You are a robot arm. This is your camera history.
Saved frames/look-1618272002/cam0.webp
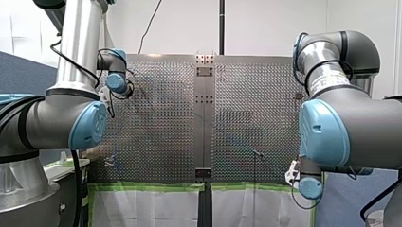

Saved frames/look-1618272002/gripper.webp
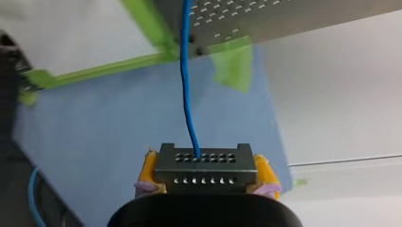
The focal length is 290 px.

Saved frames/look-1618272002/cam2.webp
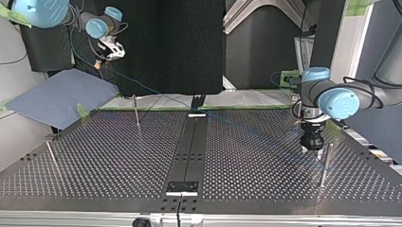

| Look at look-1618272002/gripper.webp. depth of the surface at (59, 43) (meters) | 0.51 |
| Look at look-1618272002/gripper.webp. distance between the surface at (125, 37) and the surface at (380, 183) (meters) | 0.75 |
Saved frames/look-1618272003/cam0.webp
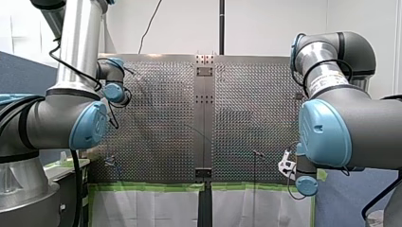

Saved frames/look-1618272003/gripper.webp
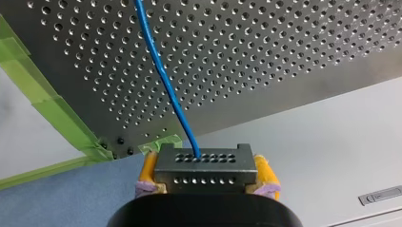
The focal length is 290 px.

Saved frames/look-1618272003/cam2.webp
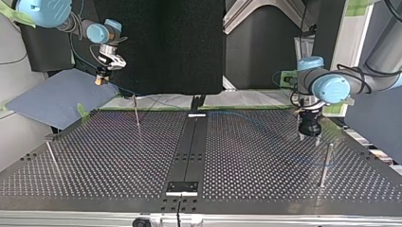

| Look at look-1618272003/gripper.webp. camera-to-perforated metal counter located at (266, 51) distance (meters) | 0.37 |
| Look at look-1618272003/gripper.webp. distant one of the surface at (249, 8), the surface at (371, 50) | surface at (371, 50) |
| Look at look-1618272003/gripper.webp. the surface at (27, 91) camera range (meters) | 0.38 |
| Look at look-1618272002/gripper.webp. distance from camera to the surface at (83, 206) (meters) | 0.86 |
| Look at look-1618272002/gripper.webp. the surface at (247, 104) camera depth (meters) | 0.69 |
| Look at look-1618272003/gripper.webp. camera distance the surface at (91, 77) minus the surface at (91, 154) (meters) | -0.11 |
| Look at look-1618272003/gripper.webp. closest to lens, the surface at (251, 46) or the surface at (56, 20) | surface at (56, 20) |
